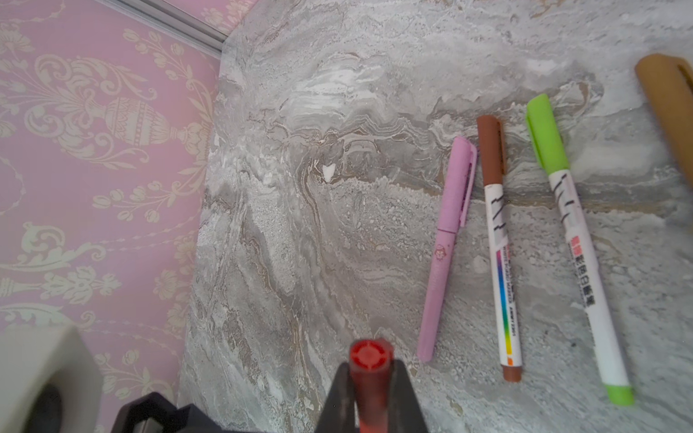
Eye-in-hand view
Q: Can you tell how far the surface at <115, 60> is from the camera in centimeters? No need to be exact. Don't use digits.
A: fifty-seven centimetres
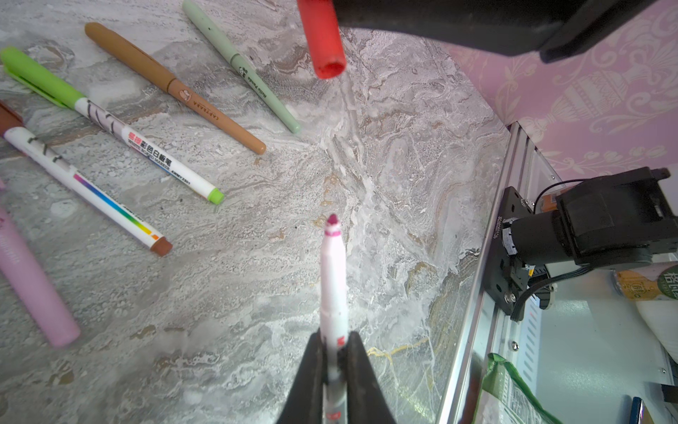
Q: Can you tell how far the surface at <161, 376> is from the camera in centimeters? No need to be exact. Don't use digits.
A: fourteen centimetres
